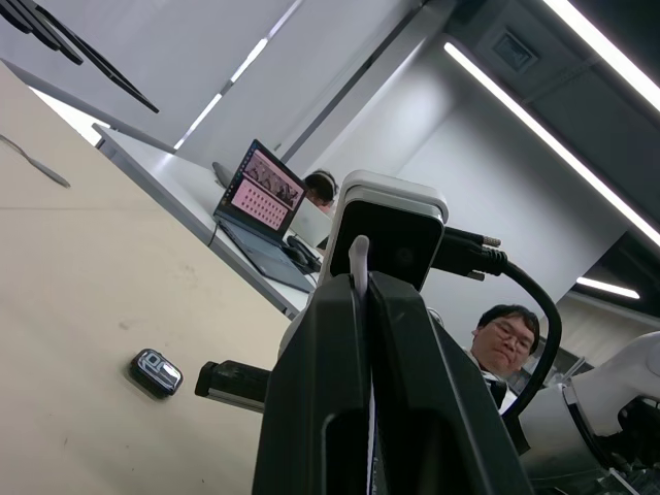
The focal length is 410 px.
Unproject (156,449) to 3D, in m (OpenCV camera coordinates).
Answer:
(-0.109, 0.130, 0.259)

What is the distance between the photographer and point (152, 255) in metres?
0.507

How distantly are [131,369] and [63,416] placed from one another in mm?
71

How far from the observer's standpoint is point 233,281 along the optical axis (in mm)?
680

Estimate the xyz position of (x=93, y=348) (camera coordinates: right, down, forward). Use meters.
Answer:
(-0.169, 0.073, 0.294)

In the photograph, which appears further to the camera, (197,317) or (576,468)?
(197,317)

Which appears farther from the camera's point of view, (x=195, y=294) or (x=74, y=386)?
(x=195, y=294)

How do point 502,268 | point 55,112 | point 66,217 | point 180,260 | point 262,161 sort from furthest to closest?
point 262,161 → point 55,112 → point 180,260 → point 66,217 → point 502,268

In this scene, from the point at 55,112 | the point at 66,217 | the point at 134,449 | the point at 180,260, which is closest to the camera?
the point at 134,449

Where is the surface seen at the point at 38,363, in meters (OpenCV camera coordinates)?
(-0.176, 0.071, 0.247)

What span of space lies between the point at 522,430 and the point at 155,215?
583mm

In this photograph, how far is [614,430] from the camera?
0.260m

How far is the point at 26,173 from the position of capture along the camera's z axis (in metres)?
0.436

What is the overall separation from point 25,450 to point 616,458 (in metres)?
0.343

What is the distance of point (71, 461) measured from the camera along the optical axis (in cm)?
21.1

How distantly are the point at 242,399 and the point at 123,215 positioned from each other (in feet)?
1.472

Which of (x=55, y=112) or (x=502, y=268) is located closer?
(x=502, y=268)

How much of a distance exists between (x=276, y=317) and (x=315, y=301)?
2.053 feet

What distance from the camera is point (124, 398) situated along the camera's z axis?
275mm

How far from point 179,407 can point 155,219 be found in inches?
15.59

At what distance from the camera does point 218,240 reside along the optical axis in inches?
37.17

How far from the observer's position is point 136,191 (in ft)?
2.238

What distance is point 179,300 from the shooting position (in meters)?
0.463
